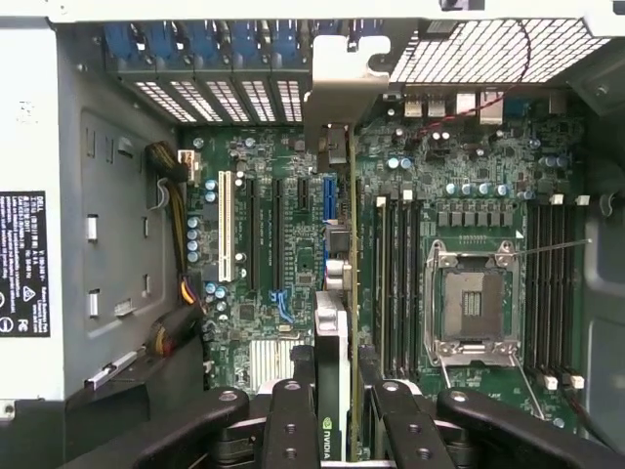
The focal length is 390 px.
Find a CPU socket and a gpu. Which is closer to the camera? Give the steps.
CPU socket: pixel (469, 303), depth ≈ 31.2 cm
Gpu: pixel (334, 391), depth ≈ 13.0 cm
Compare the depths: 13.0 < 31.2
Closer: gpu
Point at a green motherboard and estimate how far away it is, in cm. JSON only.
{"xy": [264, 362], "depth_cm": 30.9}
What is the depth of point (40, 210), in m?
0.17
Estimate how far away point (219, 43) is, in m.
0.20
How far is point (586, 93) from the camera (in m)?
0.25
